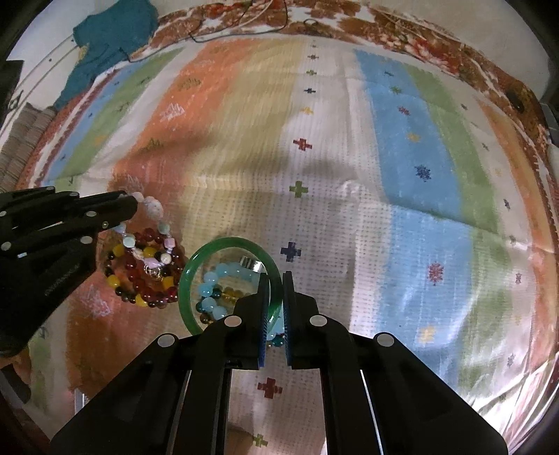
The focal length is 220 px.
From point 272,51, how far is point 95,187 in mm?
365

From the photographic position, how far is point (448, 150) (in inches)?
8.36

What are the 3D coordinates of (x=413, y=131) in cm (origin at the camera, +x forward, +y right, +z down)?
(22.1, 17.7, -12.8)

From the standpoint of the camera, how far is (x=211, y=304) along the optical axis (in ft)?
0.506

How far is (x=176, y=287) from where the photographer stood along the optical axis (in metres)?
0.159

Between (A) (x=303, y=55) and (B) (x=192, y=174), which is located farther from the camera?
(A) (x=303, y=55)

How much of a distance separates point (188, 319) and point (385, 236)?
0.539 ft

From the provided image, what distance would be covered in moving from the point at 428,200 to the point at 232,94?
0.276 meters

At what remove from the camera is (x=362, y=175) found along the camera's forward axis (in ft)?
0.630

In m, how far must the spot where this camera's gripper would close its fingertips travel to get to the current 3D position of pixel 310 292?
0.040

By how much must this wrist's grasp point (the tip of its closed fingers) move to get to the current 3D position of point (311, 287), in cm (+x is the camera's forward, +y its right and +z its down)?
(3.2, 2.4, 0.9)

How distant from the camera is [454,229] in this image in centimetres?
17.0

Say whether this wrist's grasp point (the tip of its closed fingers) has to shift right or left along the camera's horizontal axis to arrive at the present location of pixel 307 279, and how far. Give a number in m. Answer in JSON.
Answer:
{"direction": "right", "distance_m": 0.021}

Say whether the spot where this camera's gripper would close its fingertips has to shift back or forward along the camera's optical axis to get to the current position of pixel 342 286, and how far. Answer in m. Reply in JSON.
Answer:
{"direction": "forward", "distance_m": 0.030}

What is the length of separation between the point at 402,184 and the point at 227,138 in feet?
0.631

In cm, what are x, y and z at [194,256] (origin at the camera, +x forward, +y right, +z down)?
(13.8, -5.7, 1.9)

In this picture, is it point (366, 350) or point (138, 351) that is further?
point (138, 351)

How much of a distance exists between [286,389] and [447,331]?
15.8 centimetres

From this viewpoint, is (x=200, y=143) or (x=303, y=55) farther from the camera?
(x=303, y=55)

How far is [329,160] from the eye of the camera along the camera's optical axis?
0.655 ft

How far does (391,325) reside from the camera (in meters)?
0.147

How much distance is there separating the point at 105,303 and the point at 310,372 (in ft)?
0.662

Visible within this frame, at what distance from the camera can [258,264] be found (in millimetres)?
167

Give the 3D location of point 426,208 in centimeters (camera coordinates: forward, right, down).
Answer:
(18.1, 15.0, -2.1)

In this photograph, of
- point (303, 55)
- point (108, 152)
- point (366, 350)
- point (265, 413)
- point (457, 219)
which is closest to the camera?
point (366, 350)

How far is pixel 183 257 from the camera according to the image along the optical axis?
0.576 ft

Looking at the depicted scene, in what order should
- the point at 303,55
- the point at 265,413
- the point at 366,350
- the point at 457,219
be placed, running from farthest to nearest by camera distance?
the point at 303,55, the point at 457,219, the point at 265,413, the point at 366,350
